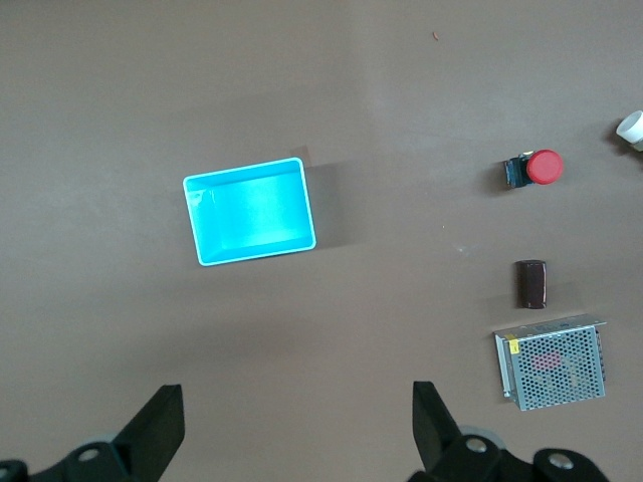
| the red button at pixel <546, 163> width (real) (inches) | 1.6 |
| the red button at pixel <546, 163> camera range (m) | 0.434 |
